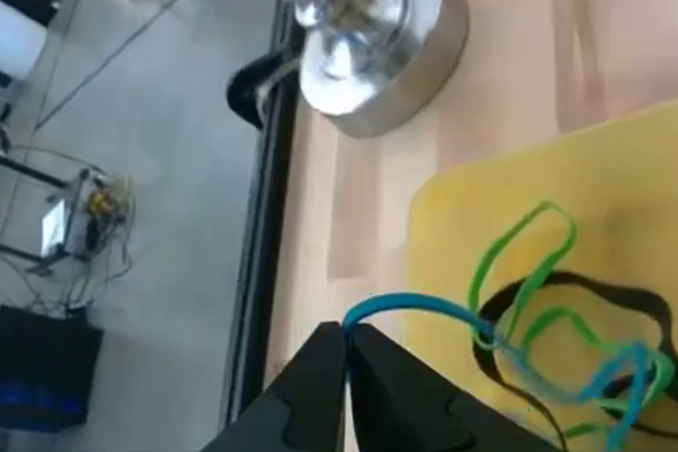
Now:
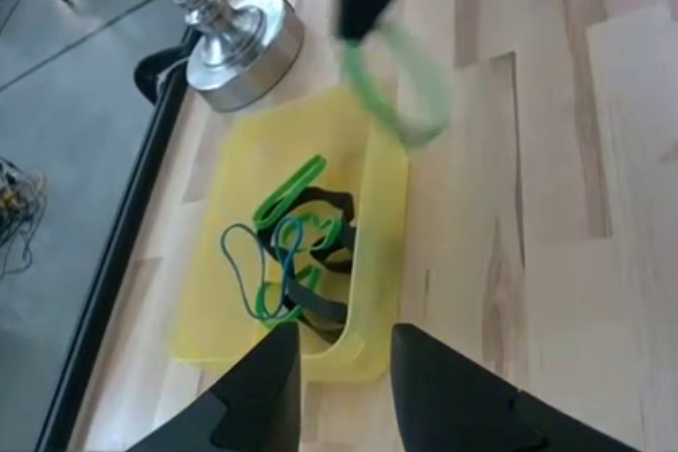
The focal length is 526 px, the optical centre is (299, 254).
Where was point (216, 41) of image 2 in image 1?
[342, 43]
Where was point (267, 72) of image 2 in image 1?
[422, 78]
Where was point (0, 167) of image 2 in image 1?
[87, 172]
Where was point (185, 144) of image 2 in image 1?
[312, 188]
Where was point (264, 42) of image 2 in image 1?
[418, 36]
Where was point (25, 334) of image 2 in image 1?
[136, 338]
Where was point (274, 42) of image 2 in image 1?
[433, 34]
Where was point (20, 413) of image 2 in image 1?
[145, 418]
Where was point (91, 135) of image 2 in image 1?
[167, 127]
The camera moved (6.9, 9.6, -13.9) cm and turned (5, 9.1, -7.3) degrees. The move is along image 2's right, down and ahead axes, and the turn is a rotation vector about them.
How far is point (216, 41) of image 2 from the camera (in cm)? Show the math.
In image 1: (342, 43)
Lens distortion: small
Corrected for the turn = (342, 43) rotated by (-5, -9.1, 7.3) degrees = (281, 97)
Parallax in x = 281 - 216 = 65 px
Pixels from centre = 281 - 299 = -18 px
Depth = (focal length * move right - pixels from centre * move ahead) / parallax = (526 * 6.9 - (-18) * (-13.9)) / 65 = (3629.4 - 250.2) / 65 = 3379.2 / 65 = 52.0 cm
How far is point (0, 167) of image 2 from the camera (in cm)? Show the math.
In image 1: (87, 172)
Lens distortion: small
Corrected for the turn = (87, 172) rotated by (-5, -9.1, 7.3) degrees = (-4, 180)
Parallax in y = 180 - 167 = 13 px
Pixels from centre = 180 - 254 = -74 px
Depth = (focal length * move down - pixels from centre * move ahead) / parallax = (526 * 9.6 - (-74) * (-13.9)) / 13 = (5049.6 - 1028.6) / 13 = 4021 / 13 = 309.3 cm
